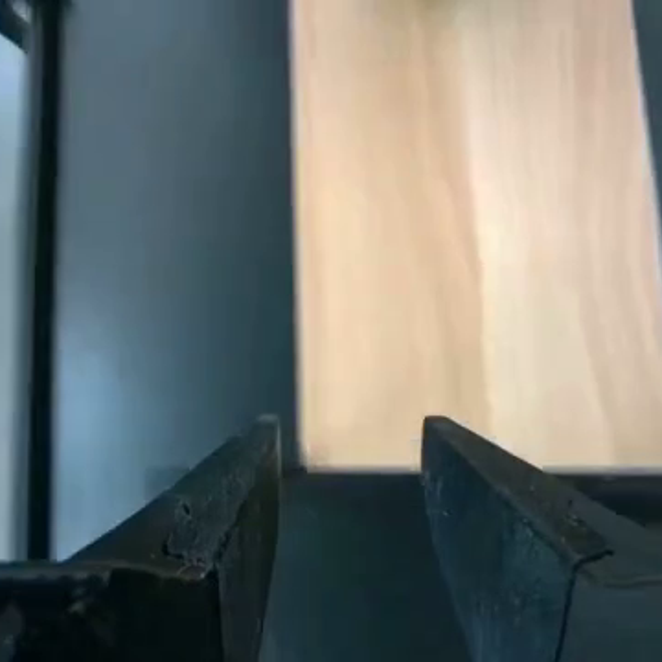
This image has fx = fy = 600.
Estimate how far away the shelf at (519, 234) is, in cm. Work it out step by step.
True span ≈ 20.4 cm
Edge pixels: (294, 238), (660, 232)
Span in the image = √((660 - 294)² + (238 - 232)²) = 366 px
Distance = focal length × true span / span in the image = 600 × 20.4 / 366 = 33.4 cm
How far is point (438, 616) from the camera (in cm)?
35.1
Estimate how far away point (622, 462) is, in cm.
28.2
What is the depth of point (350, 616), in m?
0.376
